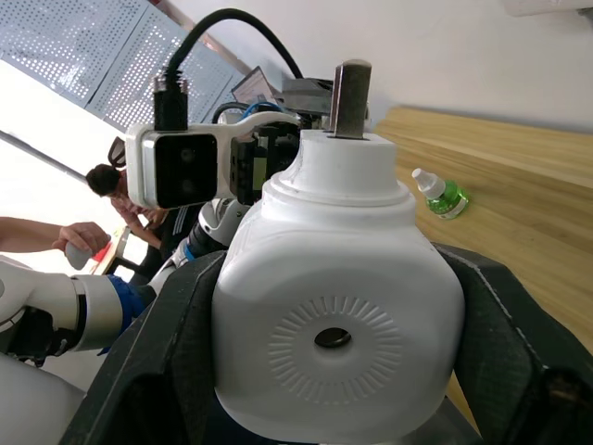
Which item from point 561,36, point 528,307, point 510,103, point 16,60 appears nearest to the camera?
point 528,307

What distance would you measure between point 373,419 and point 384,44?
517 millimetres

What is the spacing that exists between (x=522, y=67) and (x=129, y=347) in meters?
0.411

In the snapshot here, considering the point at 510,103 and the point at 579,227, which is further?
the point at 510,103

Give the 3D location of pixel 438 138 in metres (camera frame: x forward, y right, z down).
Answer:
(0.530, 0.208, -0.122)

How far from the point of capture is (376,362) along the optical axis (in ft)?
0.264

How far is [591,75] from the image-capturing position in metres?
0.294

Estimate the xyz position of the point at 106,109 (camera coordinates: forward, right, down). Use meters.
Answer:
(1.221, -0.655, -0.382)

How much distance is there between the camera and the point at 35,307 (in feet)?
0.958

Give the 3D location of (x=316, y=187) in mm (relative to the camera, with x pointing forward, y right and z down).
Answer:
(77, 4, -7)

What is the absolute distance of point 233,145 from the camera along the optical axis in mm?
207

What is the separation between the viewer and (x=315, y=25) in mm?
609

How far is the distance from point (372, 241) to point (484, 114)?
19.28 inches

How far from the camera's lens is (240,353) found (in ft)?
0.258

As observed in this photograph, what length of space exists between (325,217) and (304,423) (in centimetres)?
5.0

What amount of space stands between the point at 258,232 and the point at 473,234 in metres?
0.384

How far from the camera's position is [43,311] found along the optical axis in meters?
0.294

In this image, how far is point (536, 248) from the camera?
0.338 metres

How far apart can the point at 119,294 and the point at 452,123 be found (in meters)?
0.483

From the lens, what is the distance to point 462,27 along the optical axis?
0.352 metres

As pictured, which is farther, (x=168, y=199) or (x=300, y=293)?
(x=168, y=199)

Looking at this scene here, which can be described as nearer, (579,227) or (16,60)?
(579,227)

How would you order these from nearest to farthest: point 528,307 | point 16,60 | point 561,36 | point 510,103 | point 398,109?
point 528,307 → point 561,36 → point 510,103 → point 398,109 → point 16,60
